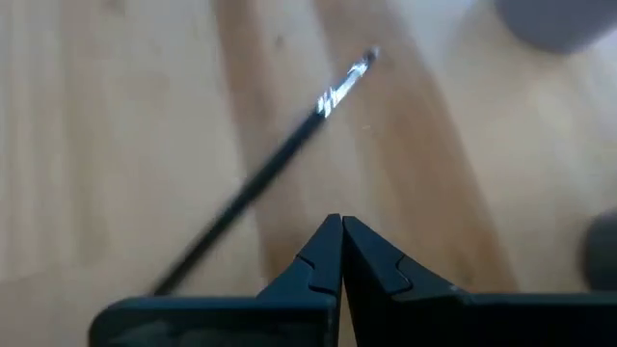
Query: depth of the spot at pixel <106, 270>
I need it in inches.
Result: Roughly 3.8in from the viewpoint.
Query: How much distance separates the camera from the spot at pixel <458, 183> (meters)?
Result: 0.114m or so.
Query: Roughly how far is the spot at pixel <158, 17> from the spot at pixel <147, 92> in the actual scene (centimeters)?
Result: Around 3.2cm.
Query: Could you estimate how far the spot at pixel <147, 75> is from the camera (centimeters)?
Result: Maybe 11.4cm.
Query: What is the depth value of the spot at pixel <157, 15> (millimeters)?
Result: 121mm from the camera.
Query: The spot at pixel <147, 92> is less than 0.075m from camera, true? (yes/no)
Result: No.
